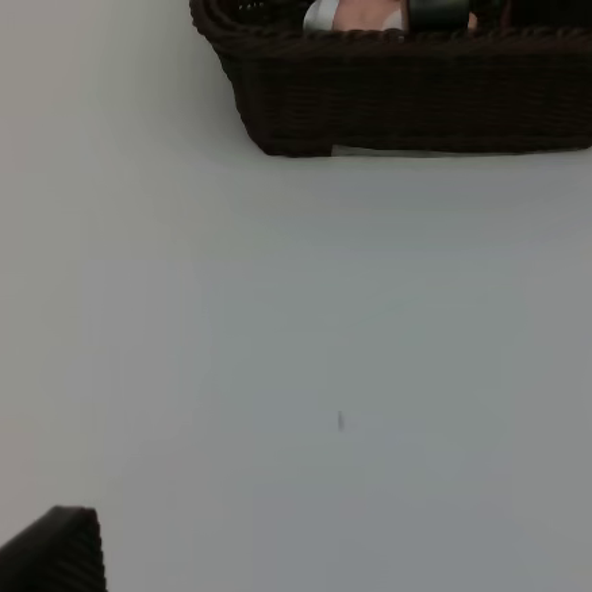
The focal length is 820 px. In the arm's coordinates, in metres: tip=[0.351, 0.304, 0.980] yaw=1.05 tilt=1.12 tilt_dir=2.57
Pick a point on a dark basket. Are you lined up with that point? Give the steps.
Dark basket: pixel (434, 102)
Where the gripper would land if lowered straight down: below the picture
Error right in the picture ~ 0.075 m
Error up in the picture ~ 0.386 m
Picture right, in the arm's axes = (cos(yaw), sin(yaw)) = (cos(1.05), sin(1.05)) = (0.498, 0.867)
Picture up, in the arm's axes = (-sin(yaw), cos(yaw)) = (-0.867, 0.498)
Move = error right * picture right + error up * picture up = 0.075 * (0.498, 0.867) + 0.386 * (-0.867, 0.498) = (-0.297, 0.257) m
Goal = tip + move = (0.351, 0.304) + (-0.297, 0.257) = (0.054, 0.561) m
Length of the move = sqrt((-0.297)**2 + 0.257**2) = 0.393 m
Lined up (within 0.02 m)? 0.393 >= 0.02, so no
